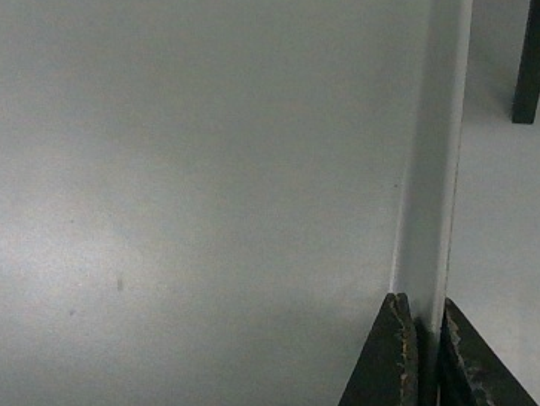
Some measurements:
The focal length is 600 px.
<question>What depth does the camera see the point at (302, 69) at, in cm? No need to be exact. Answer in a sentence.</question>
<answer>The point at (302, 69) appears at a camera distance of 12 cm.</answer>
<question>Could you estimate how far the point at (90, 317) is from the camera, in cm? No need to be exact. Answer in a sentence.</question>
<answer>The z-distance from the camera to the point at (90, 317) is 12 cm.</answer>
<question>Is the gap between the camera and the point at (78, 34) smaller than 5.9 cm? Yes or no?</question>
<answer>No</answer>
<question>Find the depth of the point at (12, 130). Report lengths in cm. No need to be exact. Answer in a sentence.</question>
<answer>From where the picture was taken, the point at (12, 130) is about 13 cm away.</answer>
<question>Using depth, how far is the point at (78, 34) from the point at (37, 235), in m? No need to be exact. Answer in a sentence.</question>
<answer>The real-world distance between the point at (78, 34) and the point at (37, 235) is approximately 0.05 m.</answer>
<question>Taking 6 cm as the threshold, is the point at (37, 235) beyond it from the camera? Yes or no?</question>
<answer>Yes</answer>
